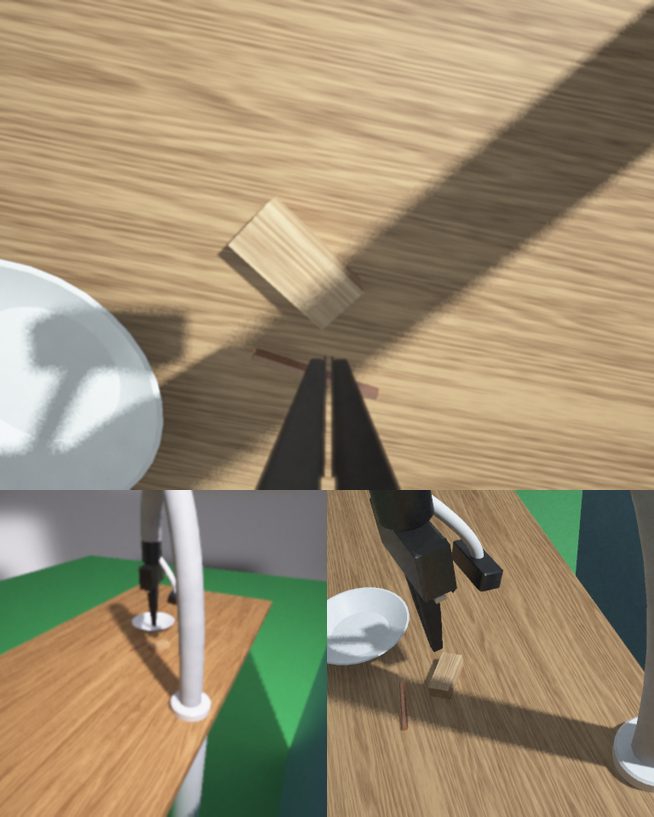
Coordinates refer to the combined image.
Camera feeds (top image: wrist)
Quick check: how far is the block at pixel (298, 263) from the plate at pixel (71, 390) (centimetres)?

15.8 centimetres

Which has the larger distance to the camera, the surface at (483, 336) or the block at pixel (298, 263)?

the surface at (483, 336)

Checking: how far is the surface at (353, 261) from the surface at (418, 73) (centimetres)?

9.4 centimetres

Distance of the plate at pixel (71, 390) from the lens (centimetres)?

19.7 centimetres

